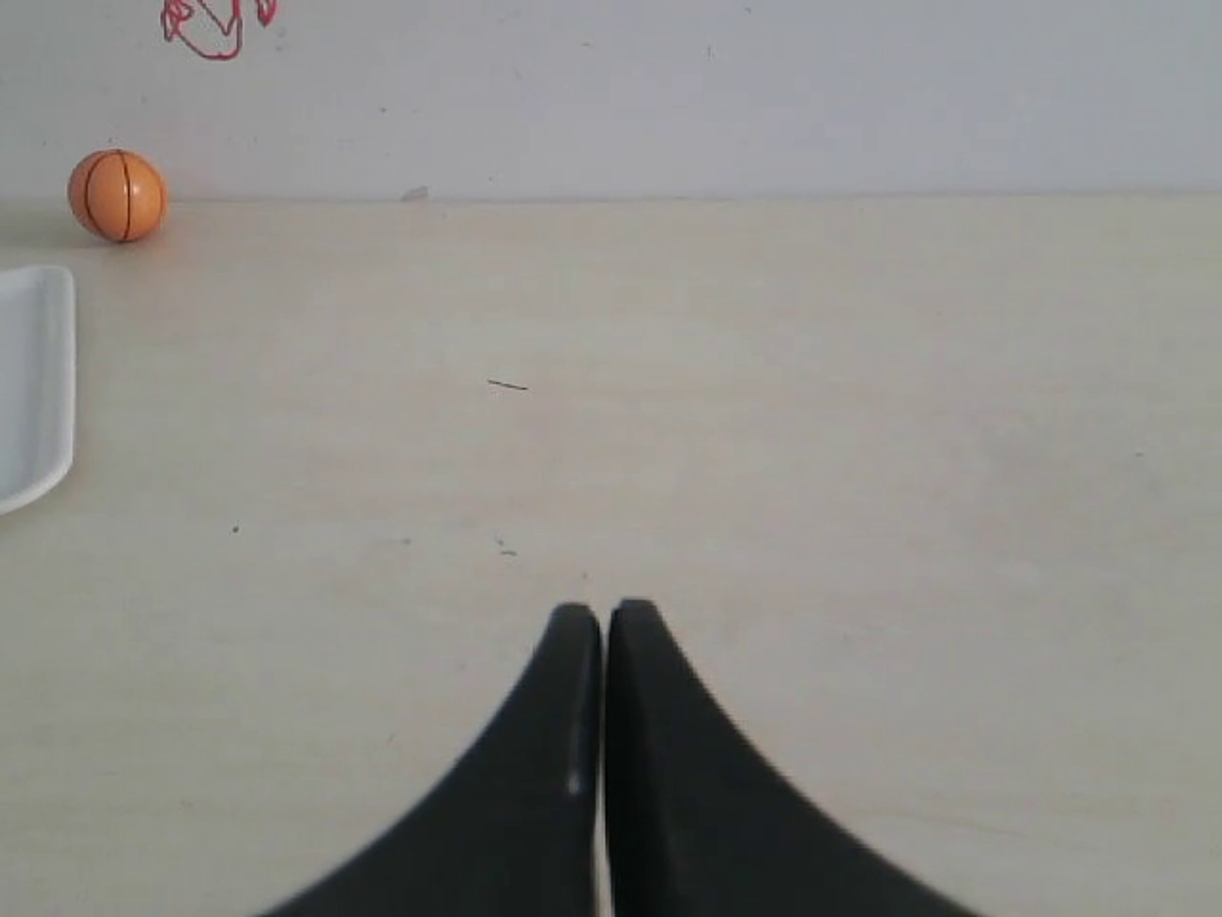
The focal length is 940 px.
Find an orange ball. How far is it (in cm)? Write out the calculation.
Position in the image: (117, 191)
Edges: (86, 227), (149, 164)
Size in pixels = sqrt((149 - 86)^2 + (227 - 164)^2) = 89 px
True size: about 5.8 cm
Depth = focal length * true size / size in pixels = 940 * 5.8 / 89 = 61.3 cm
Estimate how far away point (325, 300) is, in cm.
57.1
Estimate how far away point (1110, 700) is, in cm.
32.2
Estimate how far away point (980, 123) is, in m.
0.62
